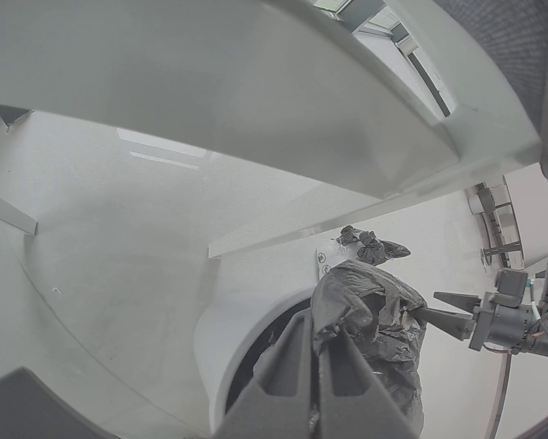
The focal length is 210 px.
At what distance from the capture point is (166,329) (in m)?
0.325

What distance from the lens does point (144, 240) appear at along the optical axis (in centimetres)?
34.1

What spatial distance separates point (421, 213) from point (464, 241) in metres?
0.818

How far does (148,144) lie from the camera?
37.5cm

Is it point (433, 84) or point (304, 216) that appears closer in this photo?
point (304, 216)

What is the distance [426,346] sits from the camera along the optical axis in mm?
677

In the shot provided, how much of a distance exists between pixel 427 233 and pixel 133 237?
111.0cm

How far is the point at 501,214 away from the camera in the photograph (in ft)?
5.865

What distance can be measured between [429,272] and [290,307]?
0.925m

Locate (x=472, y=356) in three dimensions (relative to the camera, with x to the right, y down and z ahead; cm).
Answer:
(133.1, 101.6, 94.5)

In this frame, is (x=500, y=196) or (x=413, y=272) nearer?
(x=413, y=272)

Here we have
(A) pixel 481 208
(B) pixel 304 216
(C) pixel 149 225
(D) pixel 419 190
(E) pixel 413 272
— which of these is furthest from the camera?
(A) pixel 481 208

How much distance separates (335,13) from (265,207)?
1.257 m

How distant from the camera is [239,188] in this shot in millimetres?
454

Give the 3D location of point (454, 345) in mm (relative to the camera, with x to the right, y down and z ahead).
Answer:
(952, 725, 814)

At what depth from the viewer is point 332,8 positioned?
2.684ft

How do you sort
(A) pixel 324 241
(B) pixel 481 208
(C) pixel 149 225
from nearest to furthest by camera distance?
(C) pixel 149 225 → (A) pixel 324 241 → (B) pixel 481 208

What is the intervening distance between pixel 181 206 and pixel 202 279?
0.137 m

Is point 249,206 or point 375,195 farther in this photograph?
point 249,206

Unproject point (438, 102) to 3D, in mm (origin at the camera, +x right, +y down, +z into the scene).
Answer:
(2026, -1462, 1923)

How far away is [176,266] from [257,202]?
0.685ft

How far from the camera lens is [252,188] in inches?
18.47

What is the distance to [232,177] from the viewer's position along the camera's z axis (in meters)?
0.452
